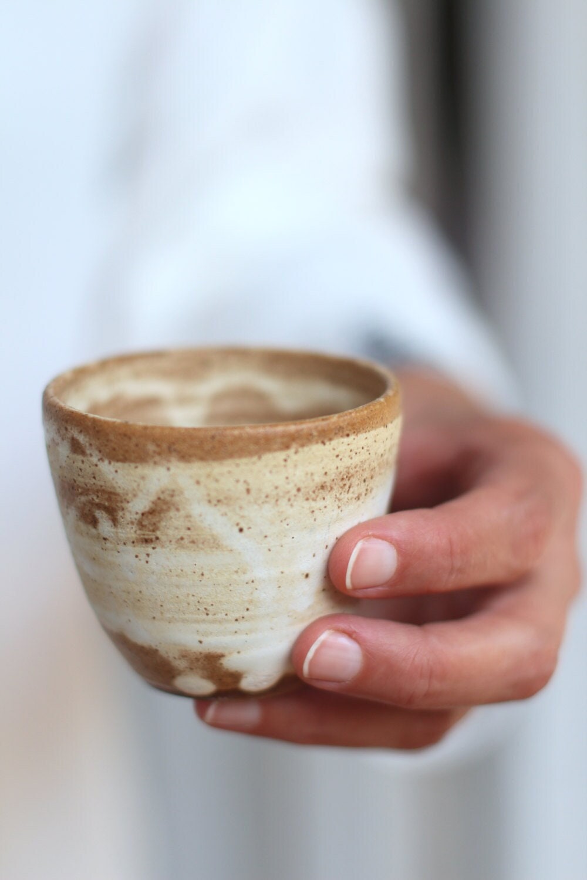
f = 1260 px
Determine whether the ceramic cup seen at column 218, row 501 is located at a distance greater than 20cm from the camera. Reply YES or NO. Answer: YES
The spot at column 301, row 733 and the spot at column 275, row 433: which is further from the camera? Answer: spot at column 301, row 733
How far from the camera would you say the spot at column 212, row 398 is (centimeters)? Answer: 33.1
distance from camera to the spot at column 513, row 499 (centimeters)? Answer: 31.1
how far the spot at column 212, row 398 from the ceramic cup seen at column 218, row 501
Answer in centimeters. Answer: 8.3
